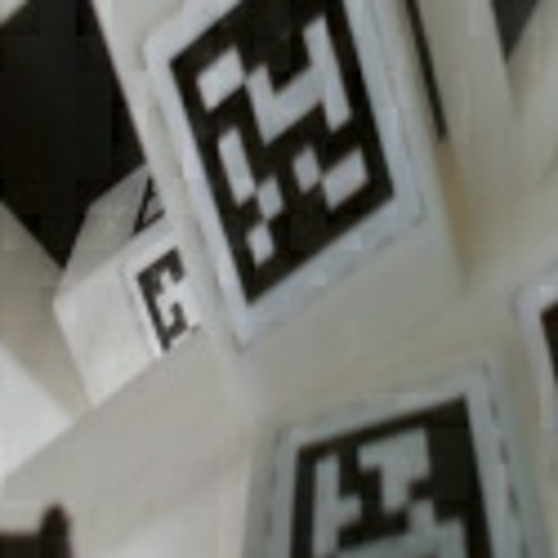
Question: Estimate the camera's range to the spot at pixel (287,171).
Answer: roughly 3.2 in

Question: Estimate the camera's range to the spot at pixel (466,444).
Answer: roughly 3.0 in

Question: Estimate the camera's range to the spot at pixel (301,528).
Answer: roughly 3.0 in

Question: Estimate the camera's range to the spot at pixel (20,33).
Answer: roughly 7.3 in

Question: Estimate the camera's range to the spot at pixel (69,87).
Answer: roughly 7.4 in

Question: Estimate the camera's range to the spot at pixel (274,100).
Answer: roughly 3.2 in

